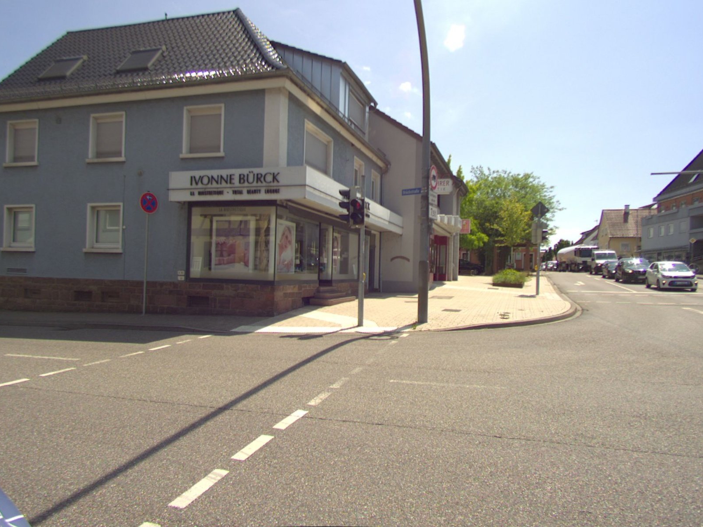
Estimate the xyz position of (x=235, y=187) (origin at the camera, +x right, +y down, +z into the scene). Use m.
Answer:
(-3.06, -1.95, 11.37)

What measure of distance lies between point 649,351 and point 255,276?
878 centimetres

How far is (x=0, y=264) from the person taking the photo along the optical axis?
13.8 m

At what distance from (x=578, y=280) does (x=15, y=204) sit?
36.2 metres

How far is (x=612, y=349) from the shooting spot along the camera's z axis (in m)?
7.89

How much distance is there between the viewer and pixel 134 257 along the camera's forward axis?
1266 centimetres

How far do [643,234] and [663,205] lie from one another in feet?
14.0

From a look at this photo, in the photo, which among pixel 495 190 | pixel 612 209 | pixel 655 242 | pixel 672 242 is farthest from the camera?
pixel 612 209

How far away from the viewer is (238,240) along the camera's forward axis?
1252cm

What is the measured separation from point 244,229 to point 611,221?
3049 inches

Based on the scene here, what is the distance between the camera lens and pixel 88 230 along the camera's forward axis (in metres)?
13.1

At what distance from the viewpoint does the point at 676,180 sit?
57.6 m

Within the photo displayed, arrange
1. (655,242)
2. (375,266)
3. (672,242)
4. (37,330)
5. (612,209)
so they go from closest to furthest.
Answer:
(37,330) < (375,266) < (672,242) < (655,242) < (612,209)

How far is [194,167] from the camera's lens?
483 inches

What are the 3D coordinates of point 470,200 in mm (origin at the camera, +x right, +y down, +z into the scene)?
(10055, -5227, 37946)

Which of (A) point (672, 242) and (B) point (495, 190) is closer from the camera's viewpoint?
(B) point (495, 190)

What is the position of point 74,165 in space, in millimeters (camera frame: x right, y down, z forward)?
(-8614, -2971, 13174)

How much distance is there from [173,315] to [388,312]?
6.12 meters

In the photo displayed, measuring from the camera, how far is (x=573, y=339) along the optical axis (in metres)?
9.06

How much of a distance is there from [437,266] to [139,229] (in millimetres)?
17286

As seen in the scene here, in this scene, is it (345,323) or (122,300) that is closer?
(345,323)

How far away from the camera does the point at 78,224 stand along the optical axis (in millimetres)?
13128

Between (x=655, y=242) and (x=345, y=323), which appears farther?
(x=655, y=242)
